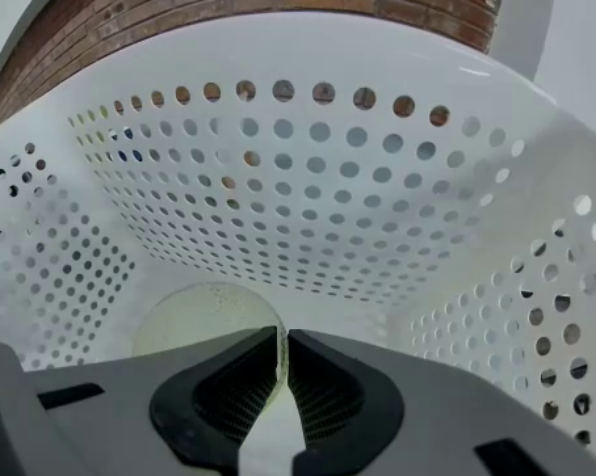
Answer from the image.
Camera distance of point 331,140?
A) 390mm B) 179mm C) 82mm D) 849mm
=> C) 82mm
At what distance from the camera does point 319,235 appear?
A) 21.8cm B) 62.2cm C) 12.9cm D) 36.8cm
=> C) 12.9cm
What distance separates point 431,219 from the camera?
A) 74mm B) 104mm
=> B) 104mm
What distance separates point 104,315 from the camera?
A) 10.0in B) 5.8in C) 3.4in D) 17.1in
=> B) 5.8in
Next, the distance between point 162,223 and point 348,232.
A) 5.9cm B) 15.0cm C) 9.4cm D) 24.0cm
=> B) 15.0cm
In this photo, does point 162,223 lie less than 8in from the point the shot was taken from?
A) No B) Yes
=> B) Yes
